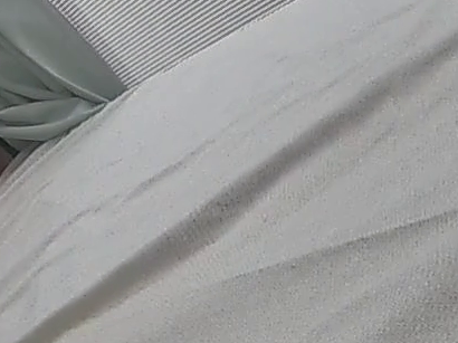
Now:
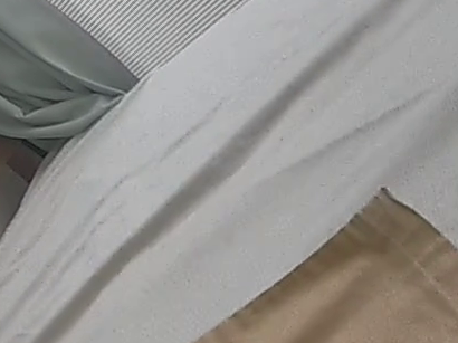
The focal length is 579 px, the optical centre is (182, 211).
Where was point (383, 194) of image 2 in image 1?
out of view
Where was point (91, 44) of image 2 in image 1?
[79, 43]
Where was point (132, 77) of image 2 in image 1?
[119, 85]
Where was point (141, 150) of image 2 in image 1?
[109, 181]
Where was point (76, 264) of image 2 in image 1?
[13, 308]
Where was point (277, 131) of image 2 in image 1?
[262, 207]
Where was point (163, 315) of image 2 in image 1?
out of view
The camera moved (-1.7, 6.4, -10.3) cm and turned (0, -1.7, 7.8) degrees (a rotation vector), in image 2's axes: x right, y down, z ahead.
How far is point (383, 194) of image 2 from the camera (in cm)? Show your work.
Same point in image 1: out of view, so can't triangulate
Estimated depth ~ 31.6 cm
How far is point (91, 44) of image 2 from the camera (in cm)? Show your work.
Same point in image 1: (79, 43)
Lens distortion: too large to triangulate
Estimated depth ~ 129.9 cm
